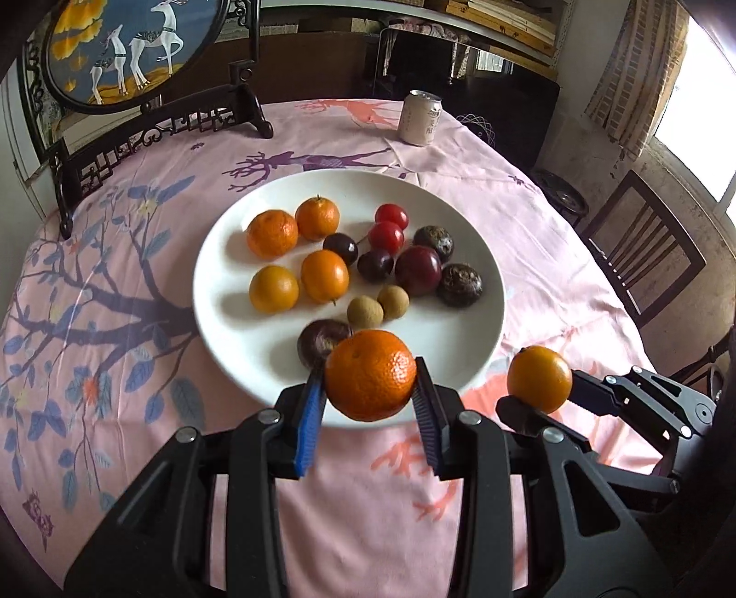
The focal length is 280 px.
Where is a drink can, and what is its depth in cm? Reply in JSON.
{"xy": [422, 108], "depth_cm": 37.8}
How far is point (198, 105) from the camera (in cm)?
32.7
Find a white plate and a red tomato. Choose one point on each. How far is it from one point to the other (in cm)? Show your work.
White plate: pixel (254, 347), depth ≈ 18.7 cm
Red tomato: pixel (389, 212), depth ≈ 26.2 cm
Difference across the image ≈ 15.4 cm
Depth difference = 26.2 − 18.7 = 7.5 cm
Distance = √(difference across the image² + depth difference²) = √(15.4² + 7.5²) = 17.1 cm
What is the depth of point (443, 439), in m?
0.072
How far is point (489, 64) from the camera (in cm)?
172.7
